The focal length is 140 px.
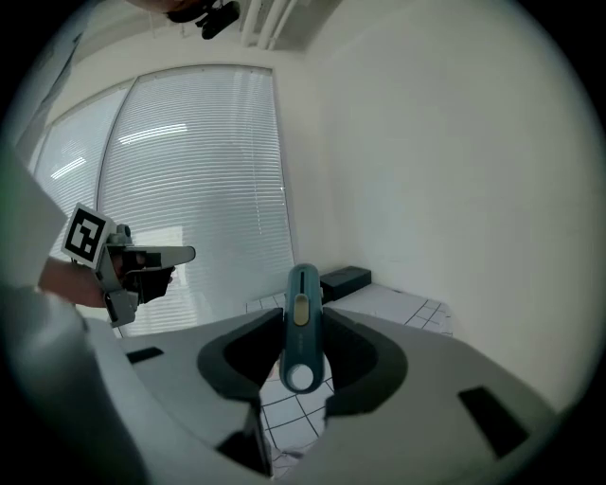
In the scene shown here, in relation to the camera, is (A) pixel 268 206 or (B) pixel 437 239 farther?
(A) pixel 268 206

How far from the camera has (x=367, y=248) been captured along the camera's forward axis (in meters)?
0.598

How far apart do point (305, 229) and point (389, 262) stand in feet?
1.344

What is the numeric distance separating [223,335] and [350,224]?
0.674 m

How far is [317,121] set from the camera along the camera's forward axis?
705 millimetres

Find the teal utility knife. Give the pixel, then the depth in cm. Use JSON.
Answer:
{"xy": [301, 327], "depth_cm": 9.3}

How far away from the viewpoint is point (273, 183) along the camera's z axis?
25.65 inches

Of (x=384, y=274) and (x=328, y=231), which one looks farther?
(x=328, y=231)

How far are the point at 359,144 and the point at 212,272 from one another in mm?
838

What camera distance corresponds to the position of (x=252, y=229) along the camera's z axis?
0.625 metres

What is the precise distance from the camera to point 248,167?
0.603 m

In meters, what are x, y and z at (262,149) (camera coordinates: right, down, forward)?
(-0.209, -0.457, 0.622)

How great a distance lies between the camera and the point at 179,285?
491 mm

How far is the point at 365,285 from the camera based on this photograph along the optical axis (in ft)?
1.907

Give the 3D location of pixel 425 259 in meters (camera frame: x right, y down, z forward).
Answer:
(0.385, 0.056, 0.376)

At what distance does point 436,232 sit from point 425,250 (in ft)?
0.221

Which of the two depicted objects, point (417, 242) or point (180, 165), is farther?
point (180, 165)

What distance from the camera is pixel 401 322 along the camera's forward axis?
1.044ft
